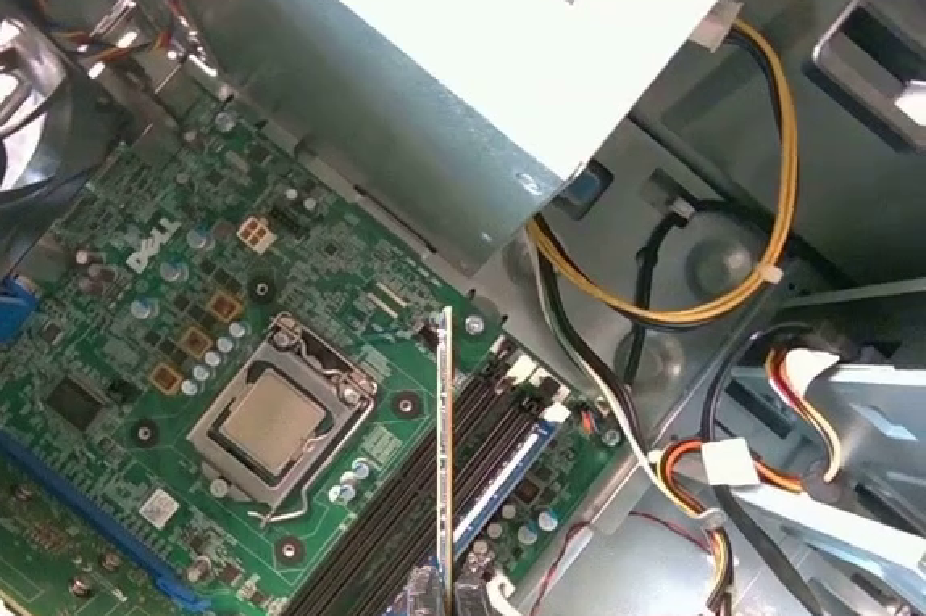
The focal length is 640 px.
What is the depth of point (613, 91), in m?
0.122
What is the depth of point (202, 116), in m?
0.262
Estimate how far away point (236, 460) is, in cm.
25.3
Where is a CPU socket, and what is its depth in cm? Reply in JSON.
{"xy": [292, 405], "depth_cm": 25.4}
